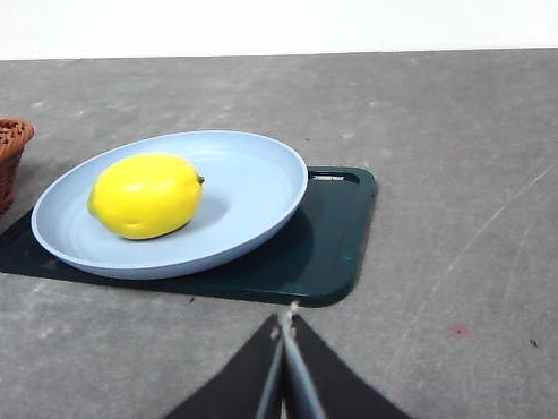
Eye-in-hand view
* **the point at (427, 43)/the point at (540, 324) closer to camera:** The point at (540, 324)
* **farther one between the point at (291, 30) and the point at (280, 351):** The point at (291, 30)
* **the point at (283, 375) camera distance:** 11.3 centimeters
* **the point at (266, 334) z-depth:** 11.3 centimeters
* **the point at (283, 375) to the point at (3, 386) straight line:** 22.9 centimeters
* **camera range to the point at (3, 386):** 27.5 centimeters
* **Distance (the point at (427, 43), the point at (280, 351)):** 69.8 centimeters
* **the point at (291, 30) to the point at (540, 324) straight line:** 58.7 centimeters
